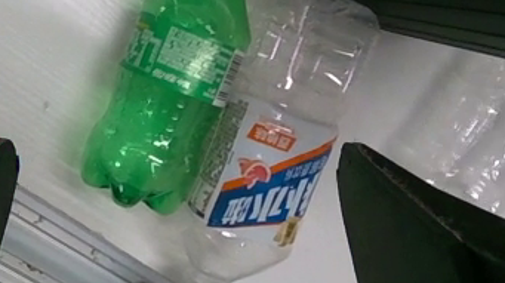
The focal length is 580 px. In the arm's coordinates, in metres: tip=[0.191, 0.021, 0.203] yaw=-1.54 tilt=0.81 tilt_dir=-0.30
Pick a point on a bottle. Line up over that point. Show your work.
Bottle: pixel (181, 61)
Where the gripper would land: (80, 75)
Error right in the image: about 0.042 m
Error up in the image: about 0.012 m
Image right, in the arm's axes = (cos(yaw), sin(yaw)) = (cos(-1.54), sin(-1.54)) = (0.031, -1.000)
Image up, in the arm's axes = (-sin(yaw), cos(yaw)) = (1.000, 0.031)
Move = error right * image right + error up * image up = 0.042 * (0.031, -1.000) + 0.012 * (1.000, 0.031) = (0.013, -0.042) m
New position = tip + move = (0.191, 0.021) + (0.013, -0.042) = (0.204, -0.021) m
Distance to move = sqrt(0.013^2 + (-0.042)^2) = 0.044 m
Lined up to begin with (within 0.02 m)? 0.044 >= 0.02, so no
